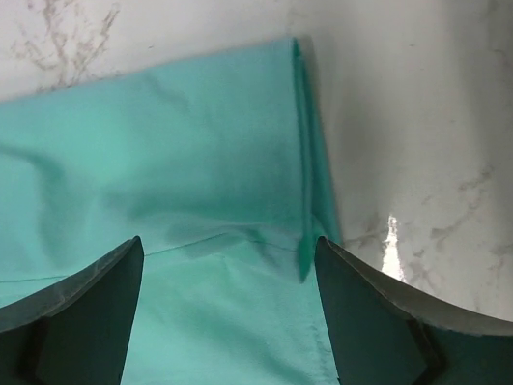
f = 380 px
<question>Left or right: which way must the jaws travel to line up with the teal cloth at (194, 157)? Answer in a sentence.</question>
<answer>With respect to the fingers, the teal cloth at (194, 157) is located on the left.</answer>
